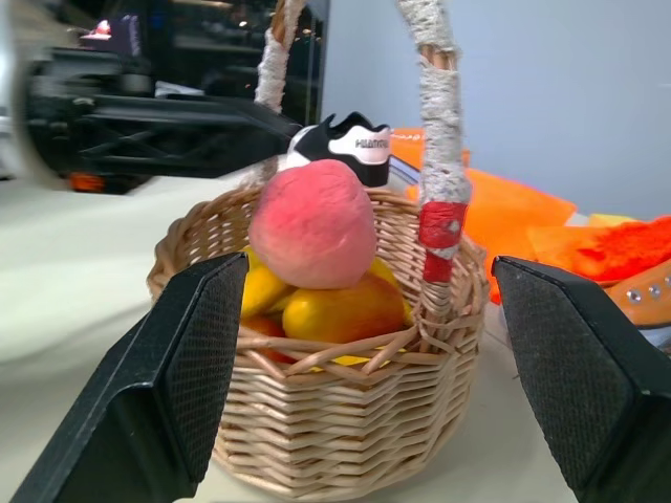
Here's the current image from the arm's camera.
Prompt: Is the breadth of the peach at pixel [312, 225] smaller than 4.4 centimeters? Yes or no?
Response: no

Prompt: distance camera the whole basket
Measure in centimetres. Digits only.
Response: 17.4

Prompt: The peach at pixel [312, 225] is how far from the whole basket at pixel [318, 429]? Measure in centimetres. Digits only.
Response: 9.3

Prompt: How far away does the peach at pixel [312, 225] sit from the point where this was shot? Measure in centimetres. Digits only.
Response: 20.4

